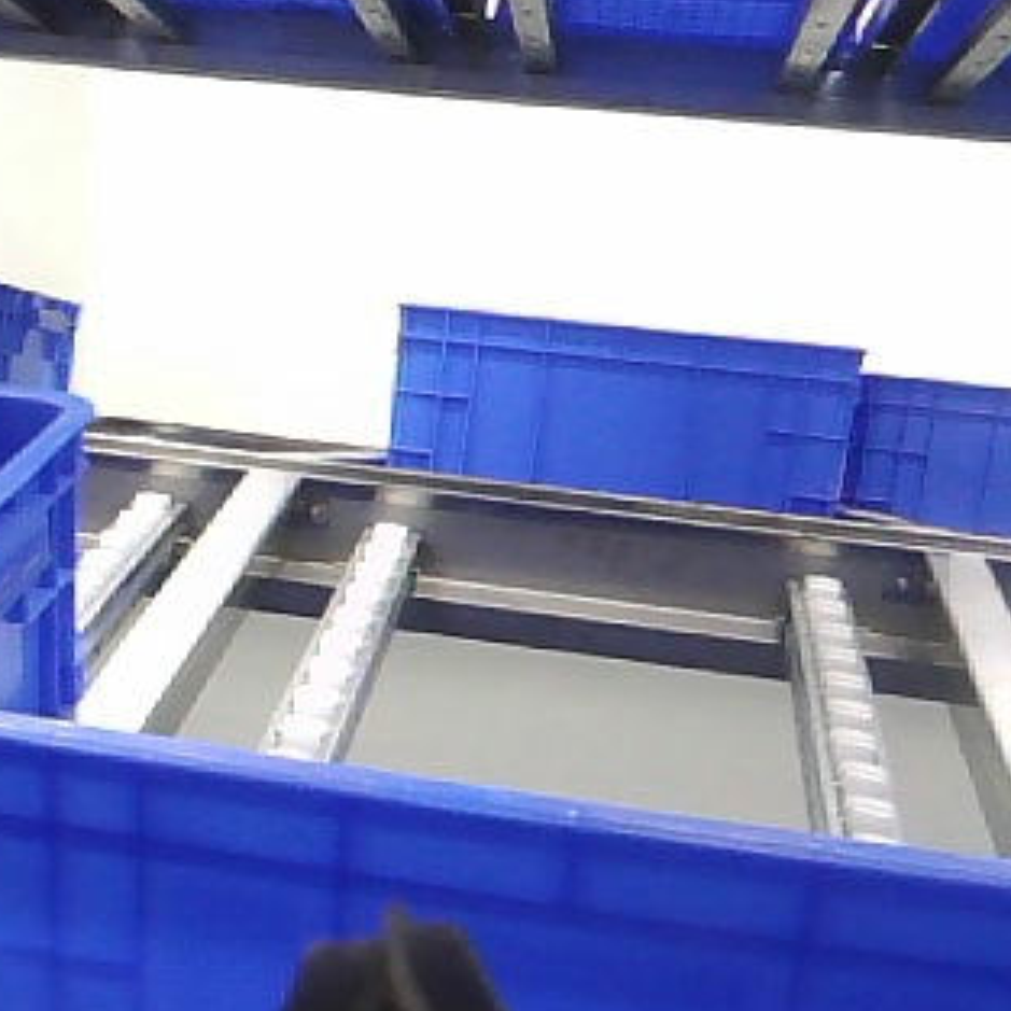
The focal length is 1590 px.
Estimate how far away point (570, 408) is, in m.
1.51
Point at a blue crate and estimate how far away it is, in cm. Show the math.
Location: (628, 411)
Endpoints: (398, 386), (848, 433)
Span in the image = sqrt((848 - 398)^2 + (433 - 386)^2) = 452 px
Physical span ≈ 42.1 cm
Depth = focal length * physical span / span in the image = 1590 * 42.1 / 452 = 148.1 cm
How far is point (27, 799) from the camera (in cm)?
50.0
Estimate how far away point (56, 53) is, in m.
2.12
